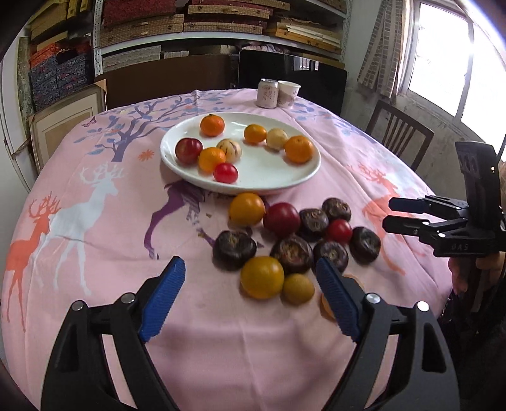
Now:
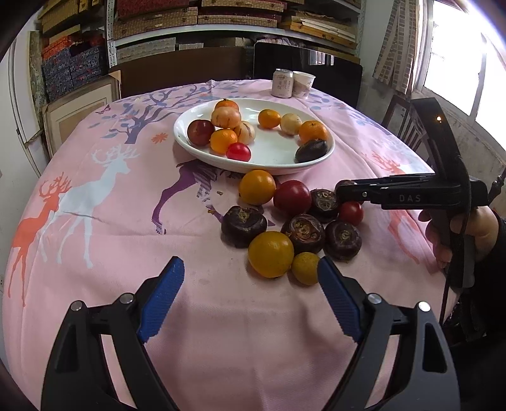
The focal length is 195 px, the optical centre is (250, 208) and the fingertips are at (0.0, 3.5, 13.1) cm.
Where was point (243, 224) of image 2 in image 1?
[234, 250]
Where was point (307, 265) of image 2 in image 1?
[297, 285]
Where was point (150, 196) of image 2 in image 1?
[140, 220]
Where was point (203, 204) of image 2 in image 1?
[193, 227]
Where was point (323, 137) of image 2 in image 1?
[309, 153]
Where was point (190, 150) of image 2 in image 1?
[178, 173]
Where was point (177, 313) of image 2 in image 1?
[175, 336]
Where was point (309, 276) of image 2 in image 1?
[299, 295]
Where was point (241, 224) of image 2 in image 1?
[231, 249]
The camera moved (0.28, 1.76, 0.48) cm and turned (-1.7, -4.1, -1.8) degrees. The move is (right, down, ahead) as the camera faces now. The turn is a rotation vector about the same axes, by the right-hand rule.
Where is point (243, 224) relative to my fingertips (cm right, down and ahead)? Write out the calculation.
In image 1: (234, 250)
Lens distortion: small
Corrected for the turn = (234, 250) rotated by (1.7, 4.1, 1.8) degrees = (247, 244)
Parallax in y = 244 − 224 = 20 px
Pixels from centre = 244 − 208 = 36 px
Depth = (focal length × move down − pixels from centre × move ahead) ÷ parallax = (195 × 1.76 − 36 × 0.48) ÷ 20 = (343.2 − 17.28) ÷ 20 = 325.92 ÷ 20 = 16.3 cm
Right of the camera = (x − centre x) × depth ÷ focal length = (243 − 250) × 16.3 ÷ 195 = -0.6 cm
Down from the camera = (y − centre y) × depth ÷ focal length = (224 − 208) × 16.3 ÷ 195 = 1.3 cm
Offset = (right, down, depth) − fingertips = (-0.6, 1.3, 16.3) − (0.0, 3.5, 13.1) = (-0.6, -2.2, 3.2) cm
Would the fingertips close on that exact spot? no
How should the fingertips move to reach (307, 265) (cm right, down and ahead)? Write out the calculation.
In image 1: (297, 285)
Lens distortion: too large to triangulate
Depth by eye ≈ 14.4 cm
Right of the camera ≈ 4.5 cm
Down from the camera ≈ 4.5 cm
Offset = (right, down, depth) − fingertips = (4.5, 4.5, 14.4) − (0.0, 3.5, 13.1) = (4.5, 1.0, 1.3) cm
Would the fingertips close on that exact spot? maybe
